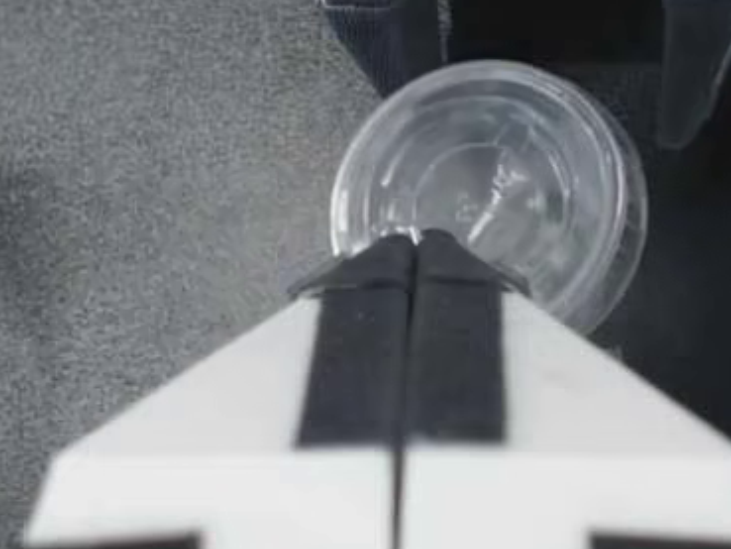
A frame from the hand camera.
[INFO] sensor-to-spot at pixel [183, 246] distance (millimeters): 238
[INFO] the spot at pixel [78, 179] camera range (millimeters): 252
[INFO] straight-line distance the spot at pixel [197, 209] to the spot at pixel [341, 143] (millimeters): 31
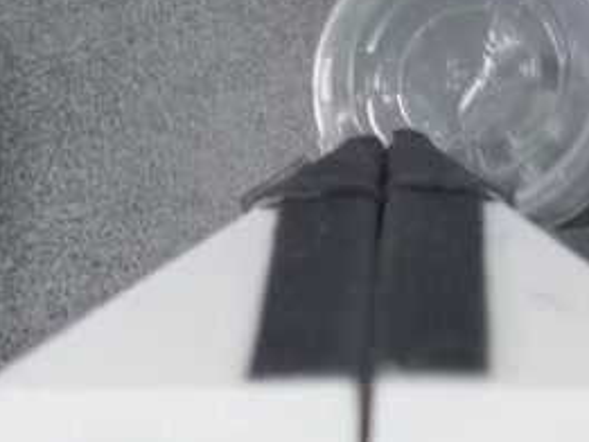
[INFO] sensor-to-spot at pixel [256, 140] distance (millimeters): 244
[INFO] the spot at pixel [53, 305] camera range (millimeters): 253
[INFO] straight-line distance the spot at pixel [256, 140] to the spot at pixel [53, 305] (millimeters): 46
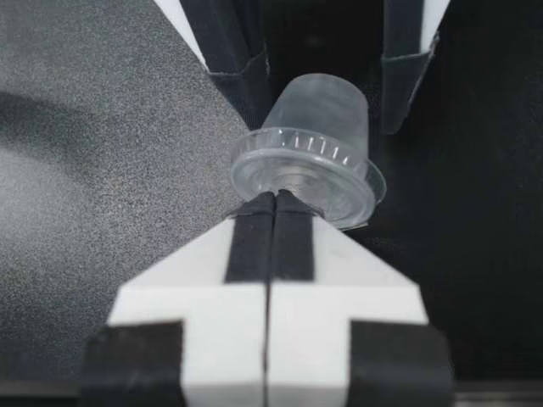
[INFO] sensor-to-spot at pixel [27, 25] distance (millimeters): 249
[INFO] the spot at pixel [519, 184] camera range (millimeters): 163
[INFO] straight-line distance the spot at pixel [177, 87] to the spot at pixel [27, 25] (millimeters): 91
